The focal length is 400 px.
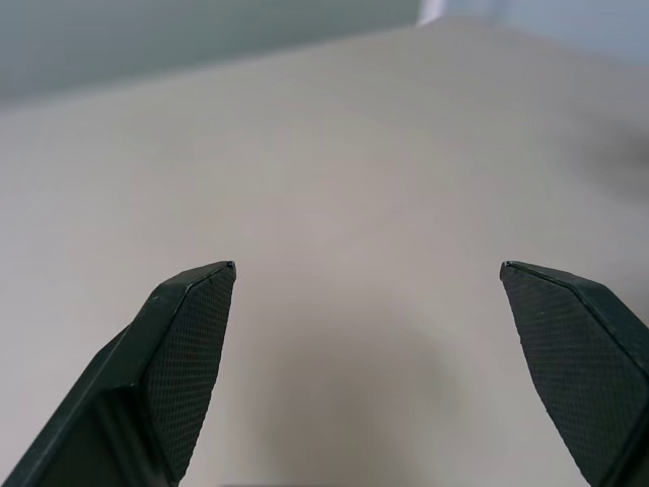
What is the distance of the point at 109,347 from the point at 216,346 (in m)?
0.024

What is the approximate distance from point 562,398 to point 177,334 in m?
0.074

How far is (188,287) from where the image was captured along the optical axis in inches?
2.99

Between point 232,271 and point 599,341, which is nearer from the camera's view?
point 599,341

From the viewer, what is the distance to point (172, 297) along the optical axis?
0.073 m

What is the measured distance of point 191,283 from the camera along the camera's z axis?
0.078 meters

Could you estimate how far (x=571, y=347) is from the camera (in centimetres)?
7.5

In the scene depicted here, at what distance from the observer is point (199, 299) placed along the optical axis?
0.078 meters

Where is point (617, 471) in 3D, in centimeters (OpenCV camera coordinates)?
(4.6, 3.6, 6.2)

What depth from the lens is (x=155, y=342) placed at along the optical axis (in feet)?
0.205

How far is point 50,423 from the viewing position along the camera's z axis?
56 mm

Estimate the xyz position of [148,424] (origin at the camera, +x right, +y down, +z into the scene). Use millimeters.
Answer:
(-27, 27, 60)

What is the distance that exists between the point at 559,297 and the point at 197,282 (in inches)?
2.85

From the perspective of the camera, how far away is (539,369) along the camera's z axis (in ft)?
0.281

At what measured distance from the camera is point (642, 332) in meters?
0.065

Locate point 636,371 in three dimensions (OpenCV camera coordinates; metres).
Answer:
(0.047, 0.019, 0.059)

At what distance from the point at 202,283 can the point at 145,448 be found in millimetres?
31

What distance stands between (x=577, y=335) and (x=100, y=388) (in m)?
0.081
